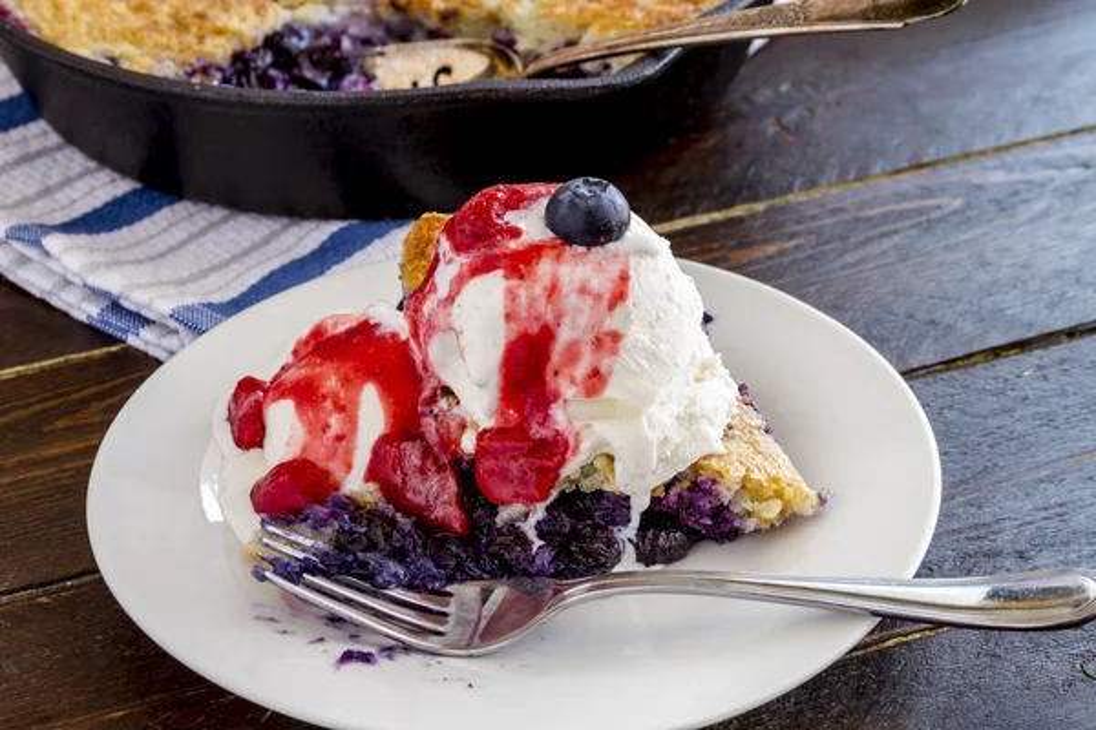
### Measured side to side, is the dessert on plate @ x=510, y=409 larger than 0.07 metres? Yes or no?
Yes.

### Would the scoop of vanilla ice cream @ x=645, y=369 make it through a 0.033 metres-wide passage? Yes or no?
No.

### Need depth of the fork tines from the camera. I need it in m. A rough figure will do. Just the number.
0.48

